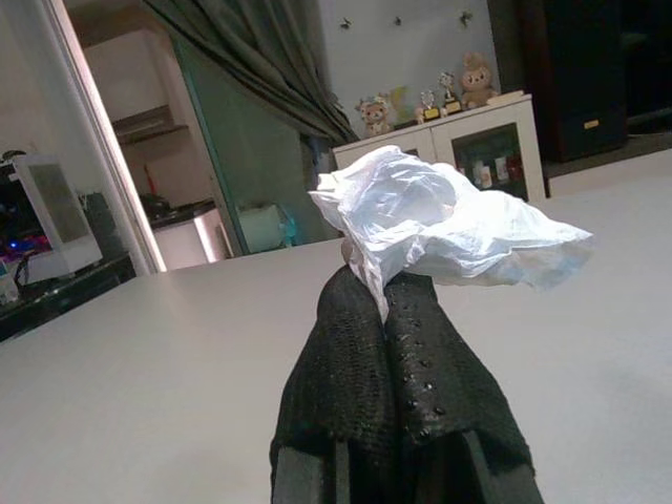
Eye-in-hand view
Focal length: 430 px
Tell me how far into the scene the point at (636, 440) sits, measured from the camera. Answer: 258 mm
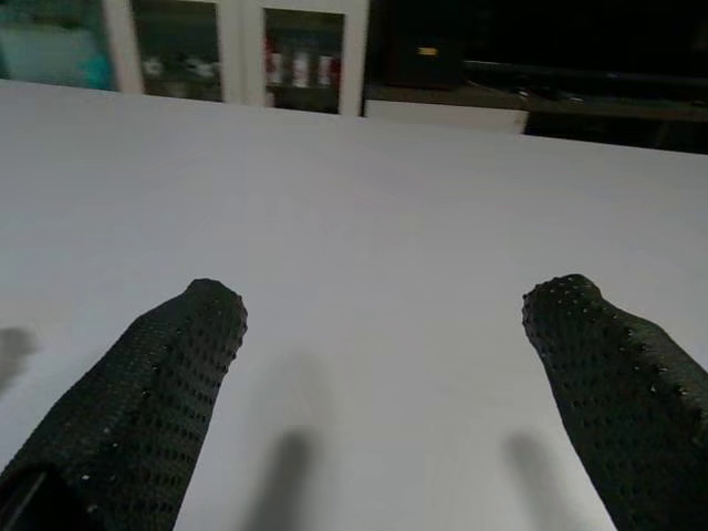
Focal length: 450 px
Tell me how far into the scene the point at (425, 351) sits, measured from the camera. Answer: 192 mm
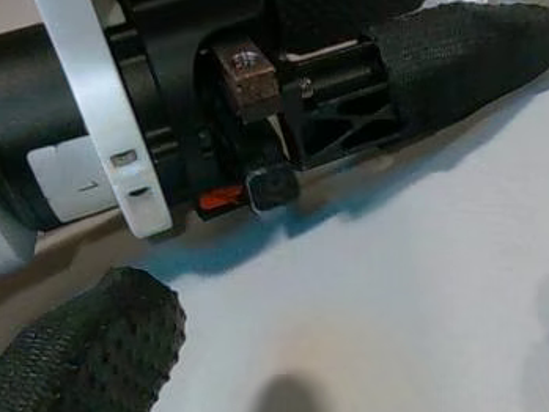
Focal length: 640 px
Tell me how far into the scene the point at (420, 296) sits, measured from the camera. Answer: 128 mm
